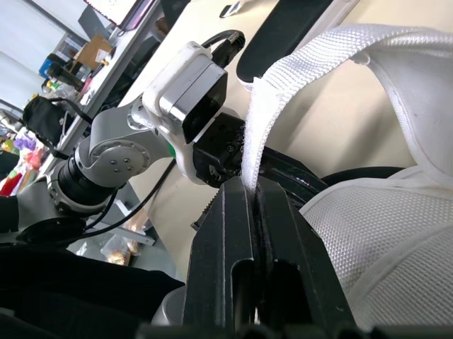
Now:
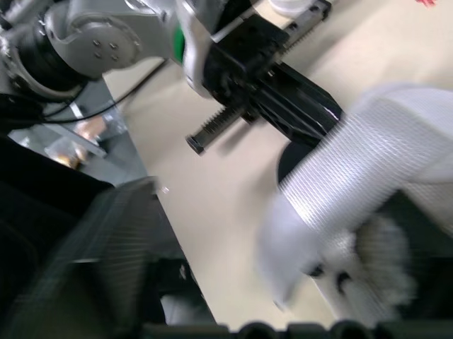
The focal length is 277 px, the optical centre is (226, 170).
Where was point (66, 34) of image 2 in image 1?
[90, 162]
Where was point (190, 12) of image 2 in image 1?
[166, 131]
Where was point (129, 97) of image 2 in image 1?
[152, 193]
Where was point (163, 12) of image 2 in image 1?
[155, 127]
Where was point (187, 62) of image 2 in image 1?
[179, 163]
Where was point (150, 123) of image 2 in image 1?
[171, 214]
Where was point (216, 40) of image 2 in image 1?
[196, 141]
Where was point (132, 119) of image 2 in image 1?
[156, 214]
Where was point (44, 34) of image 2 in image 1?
[75, 165]
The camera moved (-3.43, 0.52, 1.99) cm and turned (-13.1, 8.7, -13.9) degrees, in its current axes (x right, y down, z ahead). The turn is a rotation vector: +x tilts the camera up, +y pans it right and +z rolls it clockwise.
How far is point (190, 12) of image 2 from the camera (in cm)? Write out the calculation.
Match in image 1: (166, 131)
Lens distortion: small
Without the rotation = (166, 131) rotated by (13.1, -8.7, 13.9) degrees = (135, 39)
Shift in x = 135 - 190 = -55 px
Pixels from centre = 135 - 226 = -91 px
Depth = (focal length * move right - pixels from centre * move ahead) / shift = (277 * (-3.43) - (-91) * 1.99) / (-55) = (-950.11 - (-181.09)) / (-55) = -769.02 / (-55) = 14.0 cm
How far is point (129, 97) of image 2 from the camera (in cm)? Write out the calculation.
Match in image 1: (152, 193)
Lens distortion: small
Without the rotation = (152, 193) rotated by (13.1, -8.7, 13.9) degrees = (108, 104)
Shift in x = 108 - 129 = -21 px
Pixels from centre = 108 - 226 = -118 px
Depth = (focal length * move right - pixels from centre * move ahead) / shift = (277 * (-3.43) - (-118) * 1.99) / (-21) = (-950.11 - (-234.82)) / (-21) = -715.29 / (-21) = 34.1 cm
